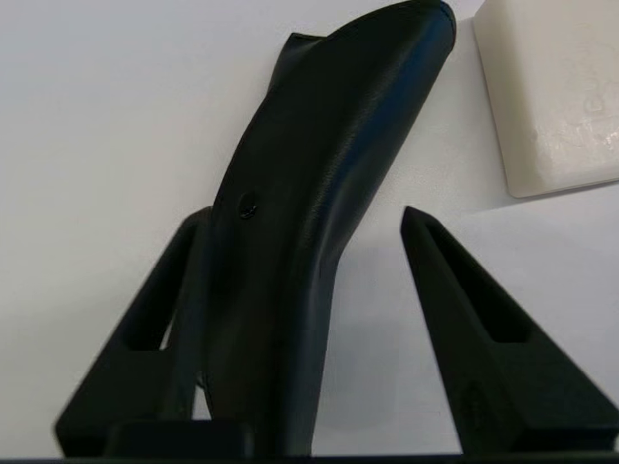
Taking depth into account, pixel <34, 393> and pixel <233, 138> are 15cm apart.
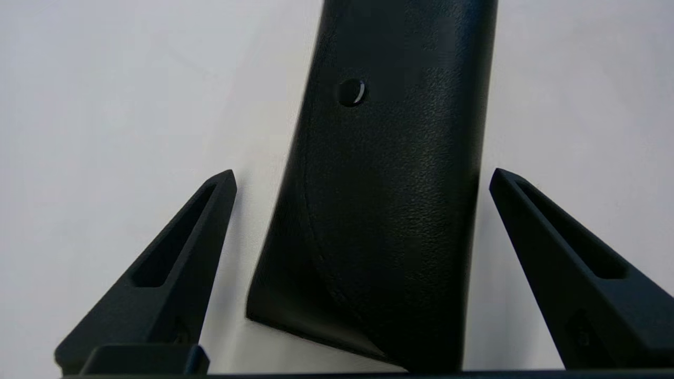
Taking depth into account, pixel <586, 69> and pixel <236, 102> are 17cm apart.
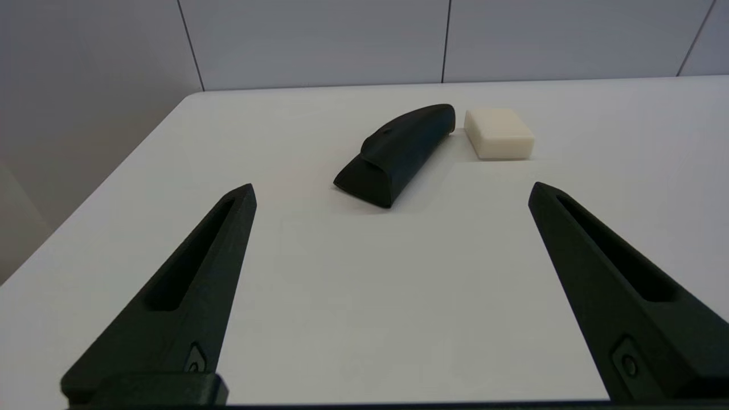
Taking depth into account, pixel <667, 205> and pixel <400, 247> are 26cm apart.
